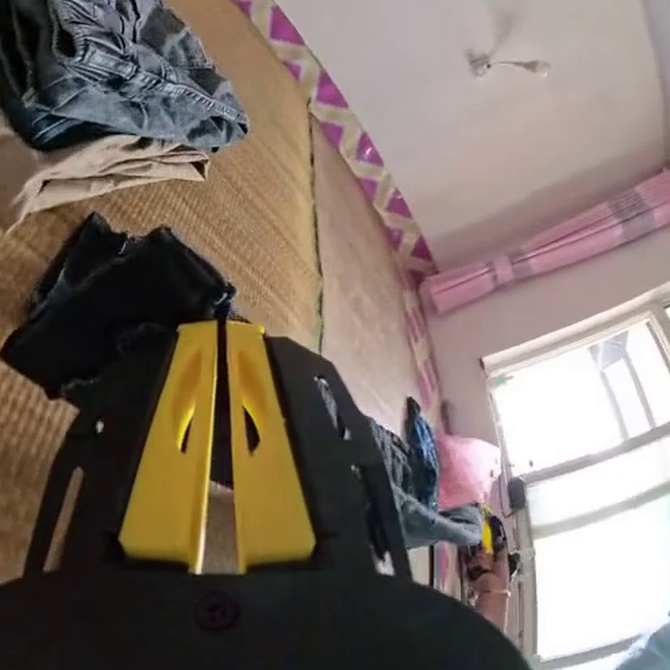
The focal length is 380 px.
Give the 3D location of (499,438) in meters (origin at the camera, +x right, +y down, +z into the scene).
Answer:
(1.250, 0.752, 2.738)

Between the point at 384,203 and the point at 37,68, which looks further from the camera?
the point at 384,203

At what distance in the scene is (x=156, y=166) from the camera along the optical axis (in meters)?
0.586

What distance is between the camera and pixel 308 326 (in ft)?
3.374

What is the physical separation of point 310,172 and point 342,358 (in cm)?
92.2

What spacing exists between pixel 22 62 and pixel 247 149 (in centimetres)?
85.1

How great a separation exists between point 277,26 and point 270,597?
281.4cm

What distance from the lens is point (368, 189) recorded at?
3.011 meters

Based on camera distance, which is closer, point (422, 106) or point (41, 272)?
point (41, 272)

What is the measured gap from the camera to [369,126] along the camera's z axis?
8.687 feet

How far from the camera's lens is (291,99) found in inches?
76.22

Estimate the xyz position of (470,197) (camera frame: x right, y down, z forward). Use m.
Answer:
(1.217, -1.140, 3.145)

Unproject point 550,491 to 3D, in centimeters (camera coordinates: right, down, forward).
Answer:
(162.3, 109.9, 250.1)

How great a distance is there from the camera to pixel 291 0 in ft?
6.118

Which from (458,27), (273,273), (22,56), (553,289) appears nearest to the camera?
(22,56)

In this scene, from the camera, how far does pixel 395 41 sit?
6.941 ft

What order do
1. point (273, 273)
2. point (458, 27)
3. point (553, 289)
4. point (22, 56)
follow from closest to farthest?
point (22, 56) < point (273, 273) < point (458, 27) < point (553, 289)

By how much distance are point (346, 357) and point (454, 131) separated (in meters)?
2.328

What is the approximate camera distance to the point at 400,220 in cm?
329.1

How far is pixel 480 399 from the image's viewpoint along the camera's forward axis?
2907mm

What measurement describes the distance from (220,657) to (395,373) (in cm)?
181.1

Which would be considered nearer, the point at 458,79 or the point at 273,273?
the point at 273,273

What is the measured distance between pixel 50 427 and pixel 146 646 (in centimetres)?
39.3
